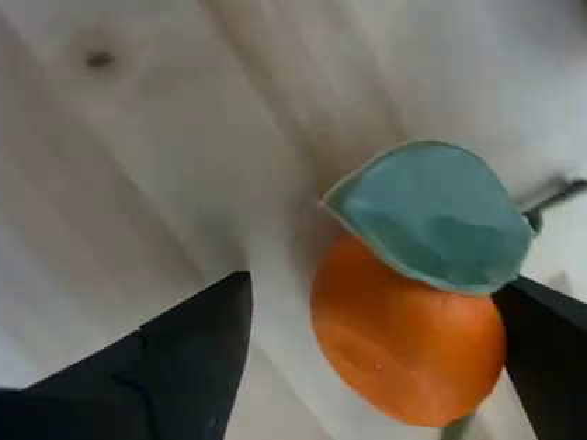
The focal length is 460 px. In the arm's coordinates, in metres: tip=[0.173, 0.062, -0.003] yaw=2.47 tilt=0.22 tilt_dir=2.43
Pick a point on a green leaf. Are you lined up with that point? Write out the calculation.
Green leaf: pixel (431, 227)
Where the gripper would land: (382, 296)
Error right in the picture ≈ 0.003 m
Error up in the picture ≈ 0.025 m
Picture right, in the arm's axes = (cos(yaw), sin(yaw)) = (cos(2.47), sin(2.47)) = (-0.783, 0.622)
Picture up, in the arm's axes = (-sin(yaw), cos(yaw)) = (-0.622, -0.783)
Move = error right × picture right + error up × picture up = 0.003 × (-0.783, 0.622) + 0.025 × (-0.622, -0.783) = (-0.018, -0.018) m
Target = tip + move = (0.173, 0.062) + (-0.018, -0.018) = (0.155, 0.044) m
Length of the move = √((-0.018)² + (-0.018)²) = 0.025 m
Lined up (within 0.02 m)? 0.025 ≥ 0.02, so no
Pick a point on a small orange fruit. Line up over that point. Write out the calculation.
Small orange fruit: pixel (403, 333)
Where the gripper would land: (382, 296)
Error right in the picture ≈ -0.003 m
Error up in the picture ≈ 0.005 m (as if seen from straight overhead; perspective puts the point's pixel below the landing spot)
Picture right, in the arm's axes = (cos(yaw), sin(yaw)) = (cos(2.47), sin(2.47)) = (-0.783, 0.622)
Picture up, in the arm's axes = (-sin(yaw), cos(yaw)) = (-0.622, -0.783)
Move = error right × picture right + error up × picture up = -0.003 × (-0.783, 0.622) + 0.005 × (-0.622, -0.783) = (-0.001, -0.006) m
Target = tip + move = (0.173, 0.062) + (-0.001, -0.006) = (0.172, 0.056) m
Length of the move = √((-0.001)² + (-0.006)²) = 0.006 m
Lined up already (within 0.02 m)? 0.006 < 0.02, so yes
